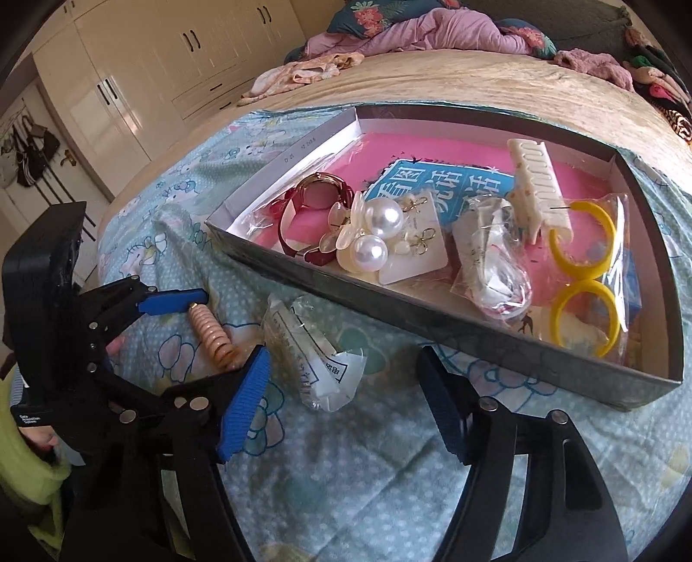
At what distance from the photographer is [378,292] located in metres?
0.105

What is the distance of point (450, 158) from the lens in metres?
0.209

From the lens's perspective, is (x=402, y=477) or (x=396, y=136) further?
(x=396, y=136)

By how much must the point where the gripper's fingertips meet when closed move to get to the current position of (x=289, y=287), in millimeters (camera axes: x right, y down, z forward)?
(-34, -34, 28)

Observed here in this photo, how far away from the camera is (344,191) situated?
0.184 m

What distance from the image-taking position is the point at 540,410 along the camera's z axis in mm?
85

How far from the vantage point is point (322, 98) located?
480 mm

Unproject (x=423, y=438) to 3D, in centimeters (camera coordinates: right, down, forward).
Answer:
(3.5, 6.8, 9.9)

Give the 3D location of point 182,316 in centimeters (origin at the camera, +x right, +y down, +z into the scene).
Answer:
(-12.8, 2.6, 18.3)

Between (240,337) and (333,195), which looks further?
(333,195)

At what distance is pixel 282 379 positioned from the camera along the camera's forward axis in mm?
136

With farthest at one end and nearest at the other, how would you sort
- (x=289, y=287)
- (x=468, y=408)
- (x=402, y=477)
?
1. (x=289, y=287)
2. (x=402, y=477)
3. (x=468, y=408)

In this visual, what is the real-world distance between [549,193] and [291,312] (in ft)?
0.521

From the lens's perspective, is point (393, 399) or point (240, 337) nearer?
point (393, 399)

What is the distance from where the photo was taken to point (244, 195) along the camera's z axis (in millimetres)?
200

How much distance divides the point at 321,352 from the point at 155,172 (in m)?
0.837

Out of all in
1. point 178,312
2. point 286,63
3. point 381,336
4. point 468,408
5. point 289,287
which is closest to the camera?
point 468,408

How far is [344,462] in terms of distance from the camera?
102 millimetres

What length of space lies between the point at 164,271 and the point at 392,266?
0.228 metres

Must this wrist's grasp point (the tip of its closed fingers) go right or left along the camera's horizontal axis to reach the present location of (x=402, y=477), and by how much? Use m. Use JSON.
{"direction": "right", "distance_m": 0.025}

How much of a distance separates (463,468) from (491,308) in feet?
0.235

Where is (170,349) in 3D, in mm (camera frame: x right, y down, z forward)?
(-135, 51, 170)

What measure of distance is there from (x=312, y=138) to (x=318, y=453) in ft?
0.857

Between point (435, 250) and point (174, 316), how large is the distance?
200mm

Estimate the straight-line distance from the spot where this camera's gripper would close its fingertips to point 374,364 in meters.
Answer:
0.015

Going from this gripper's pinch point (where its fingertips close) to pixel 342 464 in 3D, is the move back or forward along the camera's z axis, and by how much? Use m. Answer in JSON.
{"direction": "back", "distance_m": 0.028}

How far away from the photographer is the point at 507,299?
9.3 centimetres
